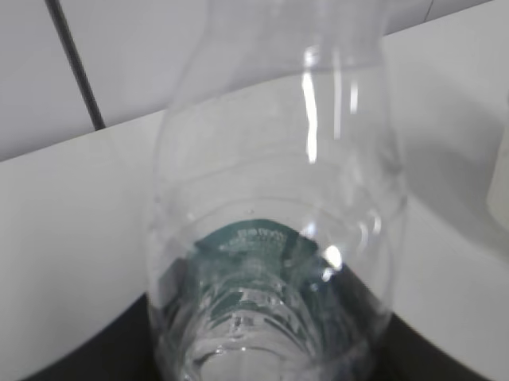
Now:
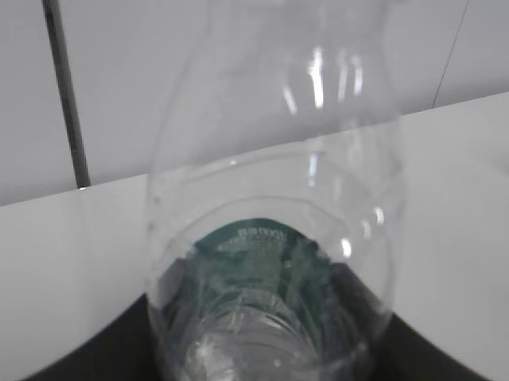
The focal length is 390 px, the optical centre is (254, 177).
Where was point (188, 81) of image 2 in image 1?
[183, 37]
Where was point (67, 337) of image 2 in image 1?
[114, 262]
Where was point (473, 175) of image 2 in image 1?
[440, 109]
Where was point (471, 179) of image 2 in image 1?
[436, 115]
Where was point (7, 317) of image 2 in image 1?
[73, 248]
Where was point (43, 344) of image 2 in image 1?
[99, 267]
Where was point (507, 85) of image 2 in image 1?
out of view
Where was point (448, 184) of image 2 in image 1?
[414, 121]
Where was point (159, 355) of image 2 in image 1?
on the gripper
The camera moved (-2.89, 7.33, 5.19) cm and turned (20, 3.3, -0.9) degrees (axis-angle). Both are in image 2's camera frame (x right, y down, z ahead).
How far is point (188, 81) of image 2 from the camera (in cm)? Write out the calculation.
Same point in image 1: (183, 37)
Lens distortion: small
Without the rotation = (183, 37) rotated by (-20, -3.3, 0.9) degrees = (165, 177)
Parallax in y = 177 - 81 = 96 px
Pixels from centre = 177 - 177 = 0 px
Depth = (focal length * move down - pixels from centre * move ahead) / parallax = (390 * 7.33 - 0 * 5.19) / 96 = (2858.7 - 0) / 96 = 2858.7 / 96 = 29.8 cm
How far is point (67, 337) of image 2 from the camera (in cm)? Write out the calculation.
Same point in image 1: (114, 262)
Lens distortion: small
Without the rotation = (114, 262) rotated by (-20, -3.3, 0.9) degrees = (61, 425)
Parallax in y = 425 - 337 = 88 px
Pixels from centre = 425 - 177 = 248 px
Depth = (focal length * move down - pixels from centre * move ahead) / parallax = (390 * 7.33 - 248 * 5.19) / 88 = (2858.7 - 1287.12) / 88 = 1571.58 / 88 = 17.9 cm
